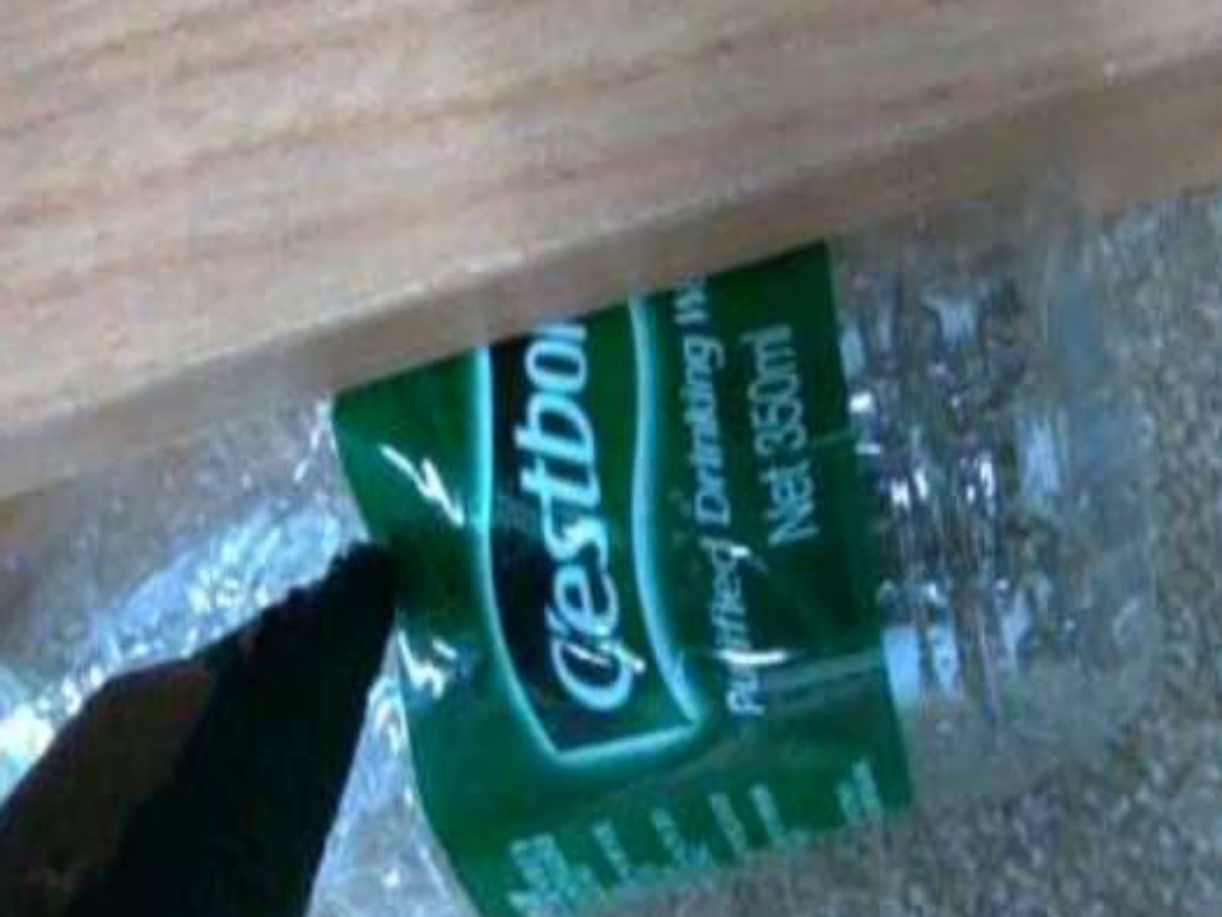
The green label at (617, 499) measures 51 mm across.
